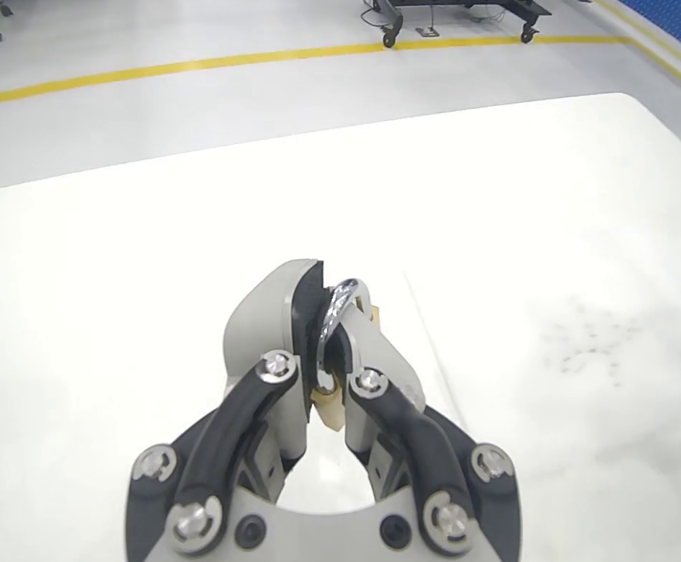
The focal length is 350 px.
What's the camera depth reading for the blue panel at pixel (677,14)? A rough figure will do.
86 inches
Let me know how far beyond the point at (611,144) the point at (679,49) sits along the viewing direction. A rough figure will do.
70 inches
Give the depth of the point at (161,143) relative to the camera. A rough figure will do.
55 inches
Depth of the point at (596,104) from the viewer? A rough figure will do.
20 inches
